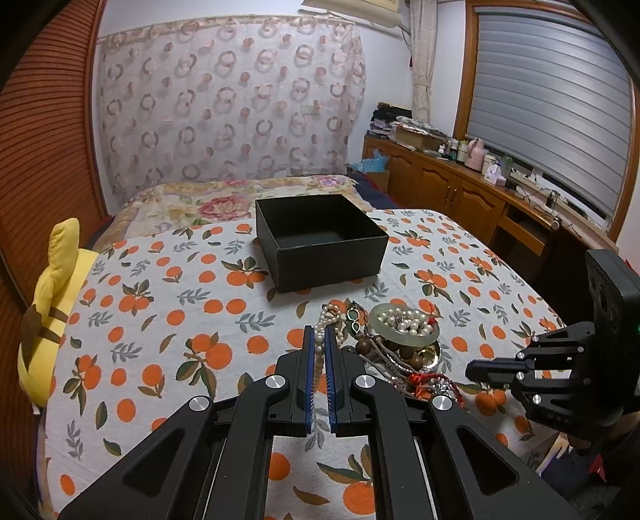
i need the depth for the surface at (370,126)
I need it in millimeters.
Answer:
2049 mm
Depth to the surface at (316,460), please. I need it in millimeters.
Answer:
133 mm
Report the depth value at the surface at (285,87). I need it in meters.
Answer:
1.578 m
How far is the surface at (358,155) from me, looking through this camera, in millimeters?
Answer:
2212 mm
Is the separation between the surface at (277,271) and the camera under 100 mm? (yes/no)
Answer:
No
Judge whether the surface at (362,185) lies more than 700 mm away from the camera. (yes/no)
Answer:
Yes
